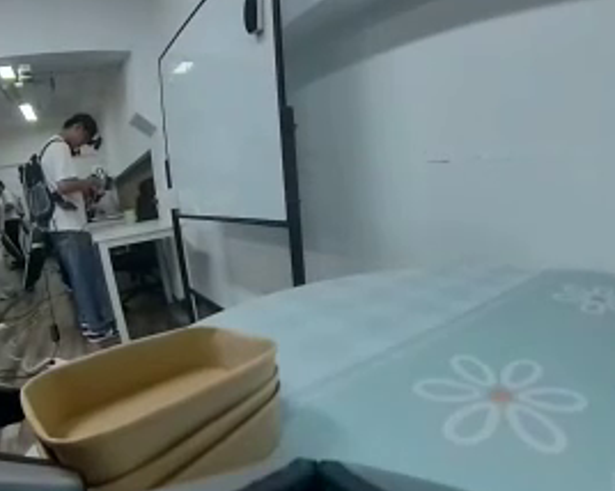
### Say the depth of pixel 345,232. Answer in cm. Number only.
126.4

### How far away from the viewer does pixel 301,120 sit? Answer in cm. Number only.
137.6

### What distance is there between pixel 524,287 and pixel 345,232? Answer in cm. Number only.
75.4

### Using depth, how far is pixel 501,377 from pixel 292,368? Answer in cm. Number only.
22.5

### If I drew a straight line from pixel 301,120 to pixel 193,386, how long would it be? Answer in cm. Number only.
126.5

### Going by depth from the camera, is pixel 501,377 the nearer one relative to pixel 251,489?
No

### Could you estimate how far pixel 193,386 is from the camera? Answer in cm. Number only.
27.6

